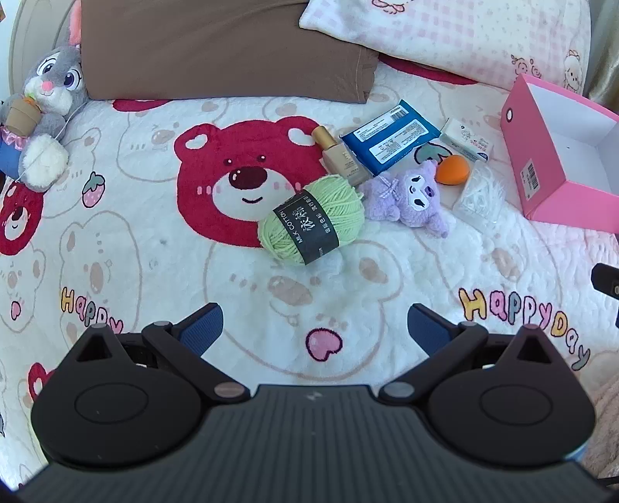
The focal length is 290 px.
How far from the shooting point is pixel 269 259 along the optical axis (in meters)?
0.347

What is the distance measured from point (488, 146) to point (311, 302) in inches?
13.54

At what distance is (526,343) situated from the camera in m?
0.072

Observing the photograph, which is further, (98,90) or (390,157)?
(98,90)

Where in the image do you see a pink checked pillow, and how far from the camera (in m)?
[444,35], 0.354 m

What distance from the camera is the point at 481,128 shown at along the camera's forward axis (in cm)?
39.8

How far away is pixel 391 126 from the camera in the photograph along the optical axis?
387mm

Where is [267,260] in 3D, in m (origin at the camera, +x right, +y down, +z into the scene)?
(-0.054, 0.027, 0.345)

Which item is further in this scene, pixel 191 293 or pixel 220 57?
pixel 220 57

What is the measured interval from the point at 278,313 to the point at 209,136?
303 mm

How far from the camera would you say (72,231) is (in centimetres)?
38.2

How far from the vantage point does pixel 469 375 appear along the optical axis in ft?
0.198

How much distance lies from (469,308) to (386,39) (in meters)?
0.401

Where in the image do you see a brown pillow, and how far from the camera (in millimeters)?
(224, 50), 390 millimeters

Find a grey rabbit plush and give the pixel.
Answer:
(45, 111)

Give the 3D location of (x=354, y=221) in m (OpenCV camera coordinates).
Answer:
(0.045, -0.018, 0.304)

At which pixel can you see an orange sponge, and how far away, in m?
(452, 169), 0.347 m

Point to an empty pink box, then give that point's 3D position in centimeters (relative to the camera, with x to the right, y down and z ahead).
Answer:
(549,170), at (29.9, -8.6, 26.5)

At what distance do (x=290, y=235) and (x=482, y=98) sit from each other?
441mm

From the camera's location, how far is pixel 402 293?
1.042 ft

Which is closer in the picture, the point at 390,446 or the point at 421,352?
the point at 390,446

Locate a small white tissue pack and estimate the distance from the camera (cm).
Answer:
(466, 139), 37.1 cm

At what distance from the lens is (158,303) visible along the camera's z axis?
32.7 cm
